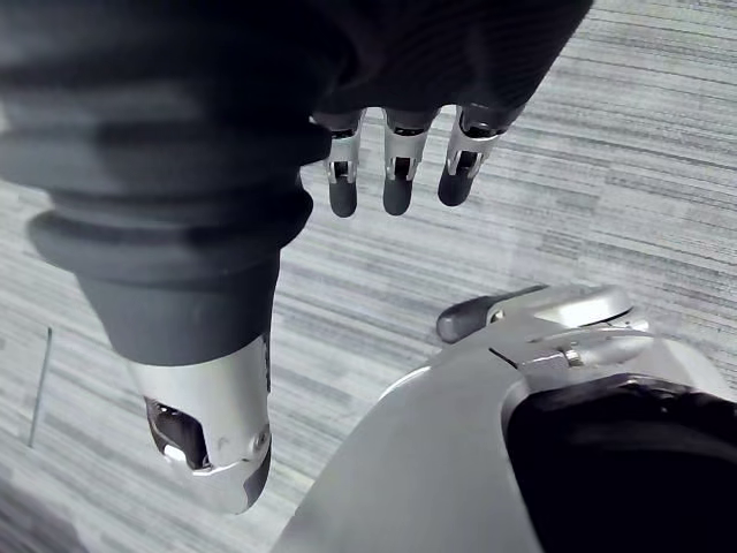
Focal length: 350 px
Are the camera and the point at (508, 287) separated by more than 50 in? Nope.
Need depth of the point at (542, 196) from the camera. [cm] 53.6
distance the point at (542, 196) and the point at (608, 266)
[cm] 14.3
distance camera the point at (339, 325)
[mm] 623
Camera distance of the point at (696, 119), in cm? 48.2
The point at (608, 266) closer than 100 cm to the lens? Yep.
